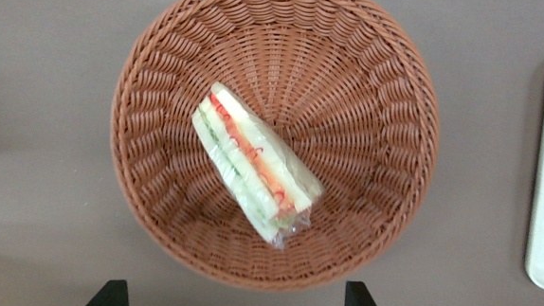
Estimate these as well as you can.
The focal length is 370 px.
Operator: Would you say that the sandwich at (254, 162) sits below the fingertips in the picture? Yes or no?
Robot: No.
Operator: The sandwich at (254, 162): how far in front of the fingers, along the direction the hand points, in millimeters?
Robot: Around 136 mm to go.
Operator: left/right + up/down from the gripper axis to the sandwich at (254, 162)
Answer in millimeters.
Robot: Shift 3 mm right and 35 mm up.
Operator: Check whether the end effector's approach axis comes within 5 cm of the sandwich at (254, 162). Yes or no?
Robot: Yes.
